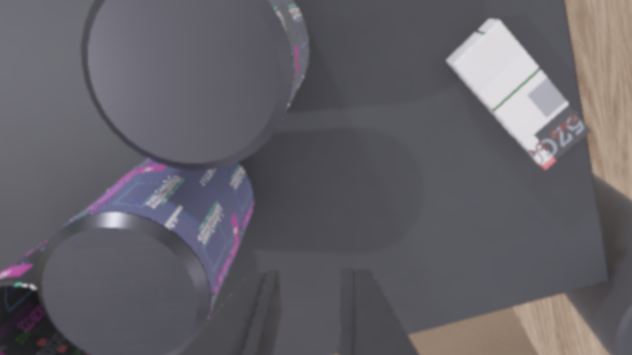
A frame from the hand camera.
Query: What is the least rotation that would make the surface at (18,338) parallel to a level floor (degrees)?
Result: 88
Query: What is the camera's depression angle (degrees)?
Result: 73
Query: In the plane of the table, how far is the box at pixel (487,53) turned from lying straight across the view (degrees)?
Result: 45
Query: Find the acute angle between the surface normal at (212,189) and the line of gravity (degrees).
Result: 90
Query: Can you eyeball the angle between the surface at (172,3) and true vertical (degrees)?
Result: 90
